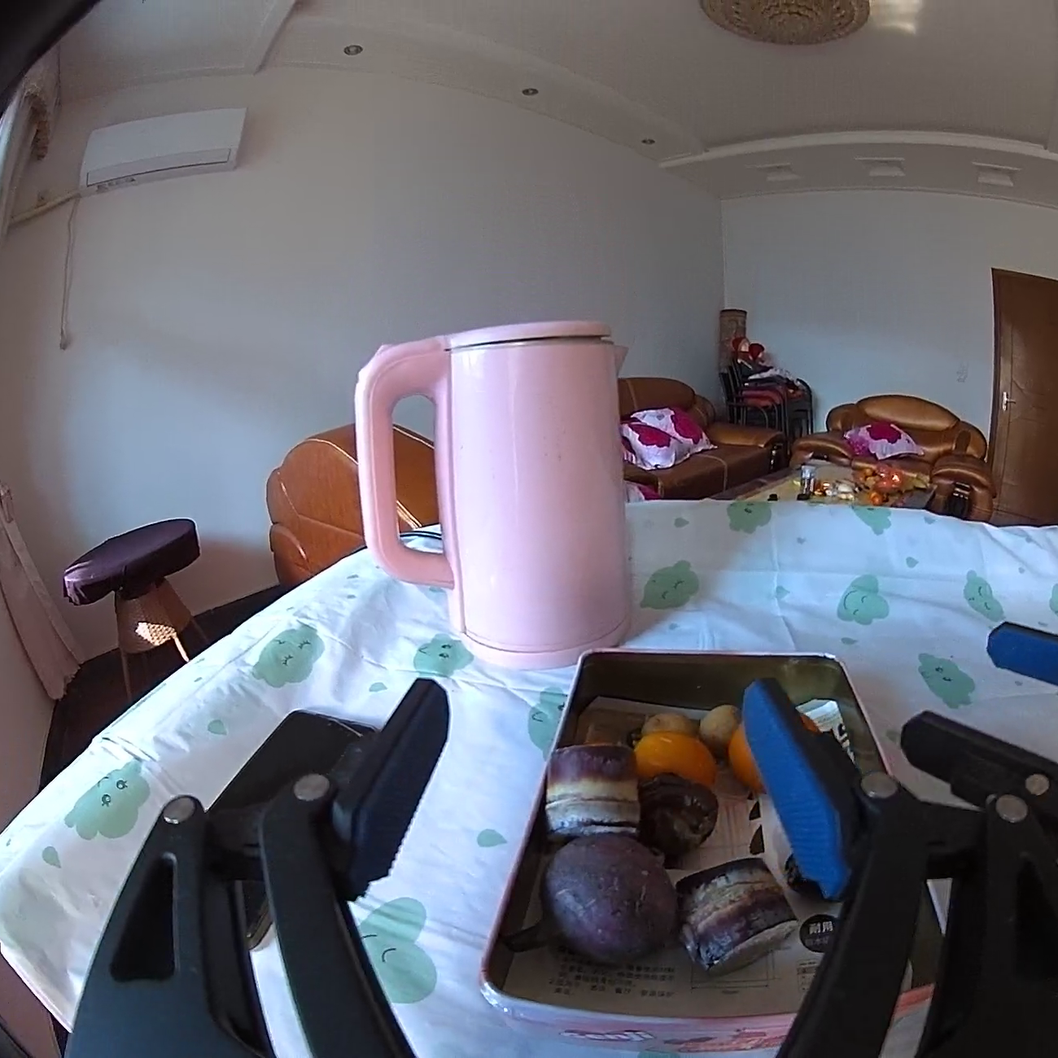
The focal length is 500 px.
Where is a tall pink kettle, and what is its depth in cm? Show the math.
Pixel: (533, 570)
Edges: (362, 498), (624, 494)
Size in the image = √((624 − 362)² + (498 − 494)²) = 262 px
Physical size ≈ 17.8 cm
Depth = focal length × physical size / size in the image = 500 × 17.8 / 262 = 34.0 cm
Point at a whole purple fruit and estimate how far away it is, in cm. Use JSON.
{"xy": [609, 898], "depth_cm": 13.1}
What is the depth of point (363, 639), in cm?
35.0
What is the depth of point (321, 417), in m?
2.031
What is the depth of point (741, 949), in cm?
12.0
